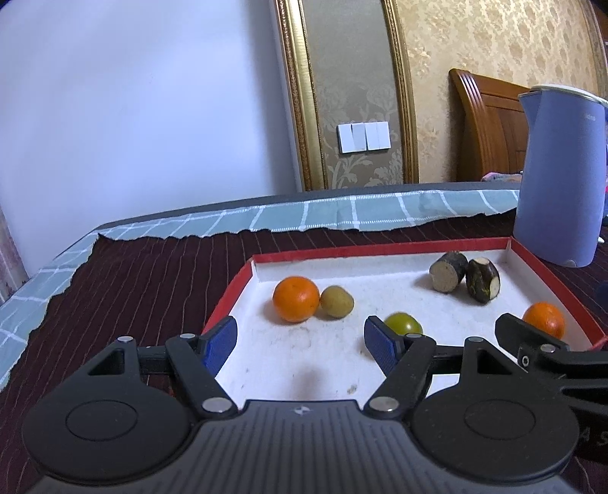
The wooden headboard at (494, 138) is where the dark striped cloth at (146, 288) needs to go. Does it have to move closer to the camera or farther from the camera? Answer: Farther.
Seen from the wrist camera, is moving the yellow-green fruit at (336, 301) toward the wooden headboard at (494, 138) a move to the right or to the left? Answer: Right.
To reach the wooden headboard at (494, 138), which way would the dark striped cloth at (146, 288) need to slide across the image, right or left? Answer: Right.
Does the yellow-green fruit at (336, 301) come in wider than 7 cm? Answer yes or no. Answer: No.
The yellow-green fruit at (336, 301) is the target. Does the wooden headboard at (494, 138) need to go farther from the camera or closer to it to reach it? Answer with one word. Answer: Closer.
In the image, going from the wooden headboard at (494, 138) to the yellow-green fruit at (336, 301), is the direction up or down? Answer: Down.
